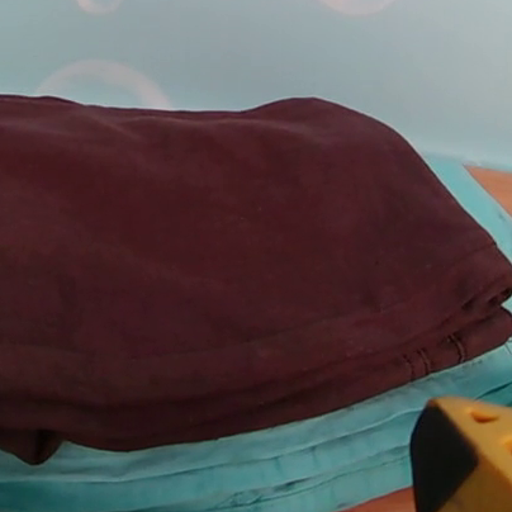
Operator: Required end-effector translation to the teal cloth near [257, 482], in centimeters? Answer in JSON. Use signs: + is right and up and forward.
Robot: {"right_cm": 2.4, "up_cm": -10.1, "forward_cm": 4.7}
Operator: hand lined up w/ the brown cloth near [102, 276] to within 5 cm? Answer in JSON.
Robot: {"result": false}
